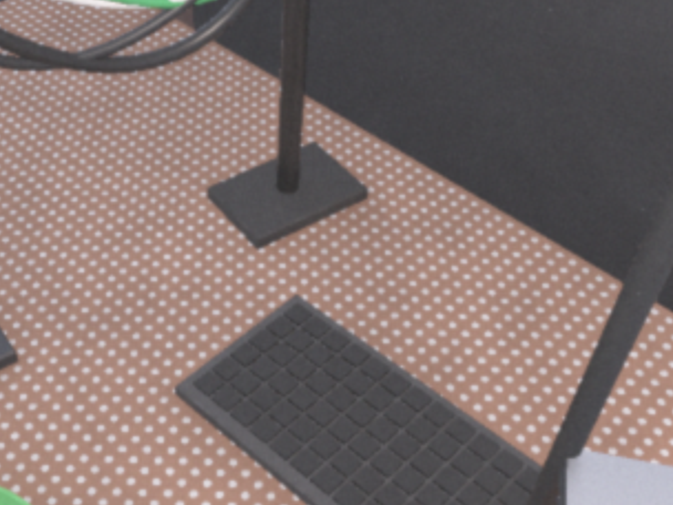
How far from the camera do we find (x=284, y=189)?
2.737 feet

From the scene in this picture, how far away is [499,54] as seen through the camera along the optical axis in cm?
101.3

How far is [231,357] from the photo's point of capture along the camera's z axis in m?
0.71

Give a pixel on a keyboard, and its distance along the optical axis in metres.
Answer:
[386,470], 0.644 metres

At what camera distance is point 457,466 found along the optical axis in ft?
2.14
